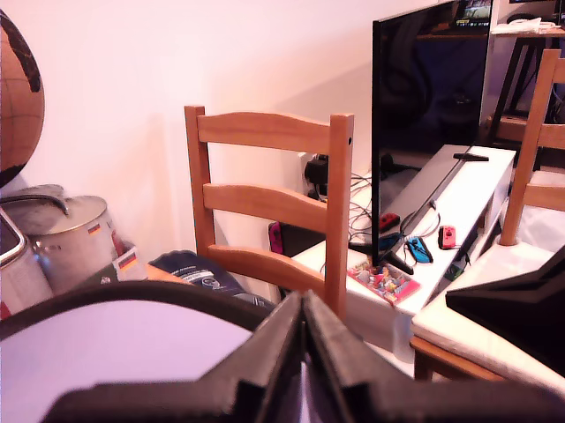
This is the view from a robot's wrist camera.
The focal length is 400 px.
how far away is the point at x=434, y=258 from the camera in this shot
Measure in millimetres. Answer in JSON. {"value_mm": 1064}
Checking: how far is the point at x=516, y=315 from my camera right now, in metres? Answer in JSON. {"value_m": 0.225}
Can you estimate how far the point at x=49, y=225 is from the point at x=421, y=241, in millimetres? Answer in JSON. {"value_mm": 920}
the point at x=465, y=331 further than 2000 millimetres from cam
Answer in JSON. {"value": false}
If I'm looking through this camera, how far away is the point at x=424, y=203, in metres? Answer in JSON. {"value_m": 1.233}
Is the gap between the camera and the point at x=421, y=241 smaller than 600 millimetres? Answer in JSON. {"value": false}
